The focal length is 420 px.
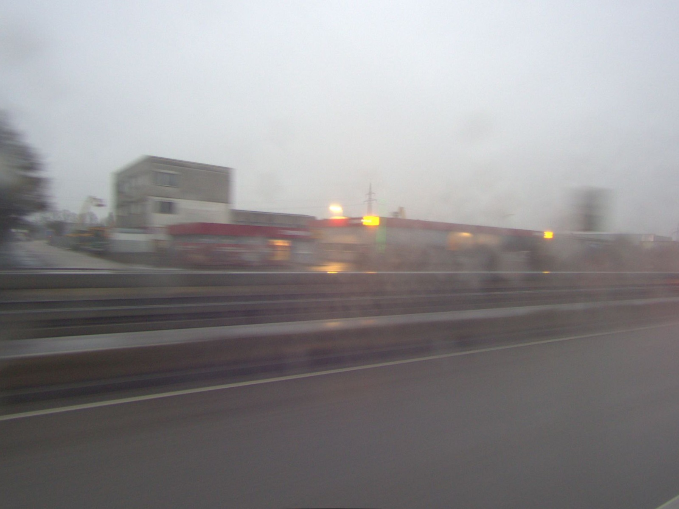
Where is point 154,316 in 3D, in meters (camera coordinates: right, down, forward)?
(-2.41, 0.78, 5.42)

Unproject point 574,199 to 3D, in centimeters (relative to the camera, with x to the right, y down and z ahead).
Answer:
(636, -142, 1137)

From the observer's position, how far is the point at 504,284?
10215 millimetres

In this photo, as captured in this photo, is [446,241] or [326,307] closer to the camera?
[326,307]

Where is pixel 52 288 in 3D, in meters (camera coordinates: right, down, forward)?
(-3.47, 0.39, 5.02)

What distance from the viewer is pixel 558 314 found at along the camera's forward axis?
10565 mm

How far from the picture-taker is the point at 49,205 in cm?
4011

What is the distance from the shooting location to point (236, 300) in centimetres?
649

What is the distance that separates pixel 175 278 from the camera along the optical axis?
5702 millimetres

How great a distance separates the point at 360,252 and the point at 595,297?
48.0ft

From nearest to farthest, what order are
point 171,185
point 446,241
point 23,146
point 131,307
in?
1. point 131,307
2. point 446,241
3. point 23,146
4. point 171,185

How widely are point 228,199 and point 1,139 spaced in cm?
2745

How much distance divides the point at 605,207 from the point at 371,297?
7.57m

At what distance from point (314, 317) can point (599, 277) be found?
27.6ft

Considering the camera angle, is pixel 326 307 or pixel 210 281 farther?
pixel 326 307

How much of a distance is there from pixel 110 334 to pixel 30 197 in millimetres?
43357

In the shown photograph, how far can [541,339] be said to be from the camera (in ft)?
25.0

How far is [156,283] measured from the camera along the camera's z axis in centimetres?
563

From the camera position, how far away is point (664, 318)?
816 cm

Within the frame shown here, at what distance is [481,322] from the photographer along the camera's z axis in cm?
902

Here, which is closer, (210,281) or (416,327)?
(210,281)

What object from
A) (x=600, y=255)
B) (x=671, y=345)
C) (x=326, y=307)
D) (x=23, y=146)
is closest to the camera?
(x=326, y=307)

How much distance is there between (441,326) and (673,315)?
4444 millimetres
